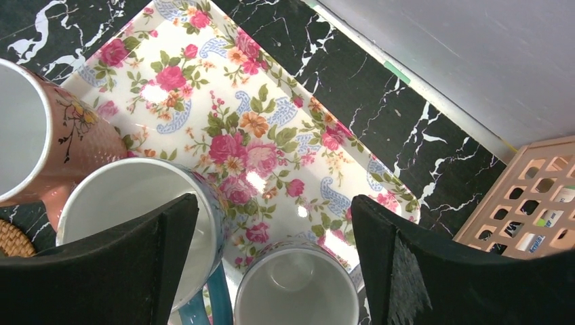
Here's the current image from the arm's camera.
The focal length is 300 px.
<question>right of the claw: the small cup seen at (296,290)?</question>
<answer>yes</answer>
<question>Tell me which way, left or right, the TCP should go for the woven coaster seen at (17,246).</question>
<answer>Left.</answer>
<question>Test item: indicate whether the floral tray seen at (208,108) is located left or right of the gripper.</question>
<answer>Going by the photo, left.</answer>
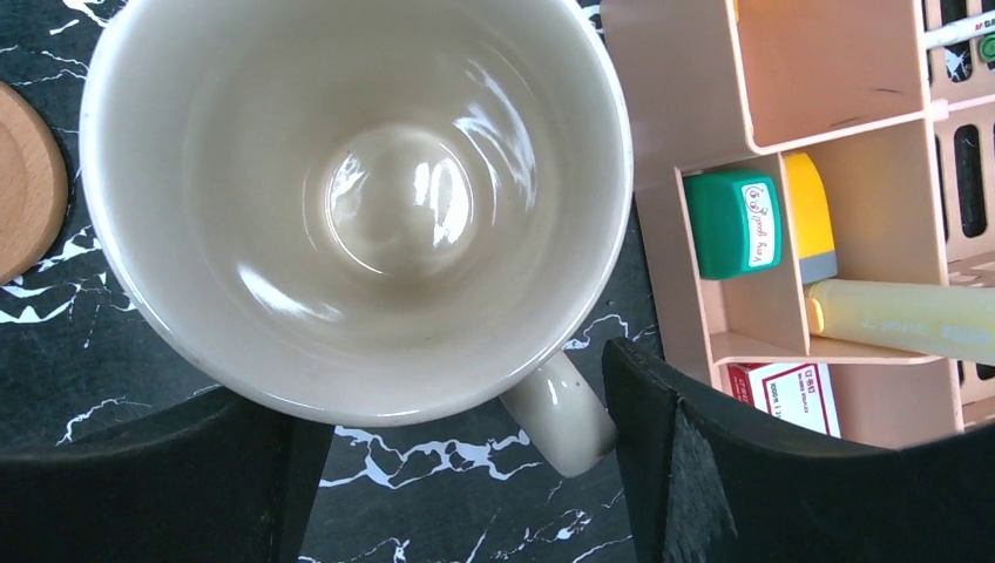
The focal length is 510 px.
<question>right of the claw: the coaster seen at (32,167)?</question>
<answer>no</answer>
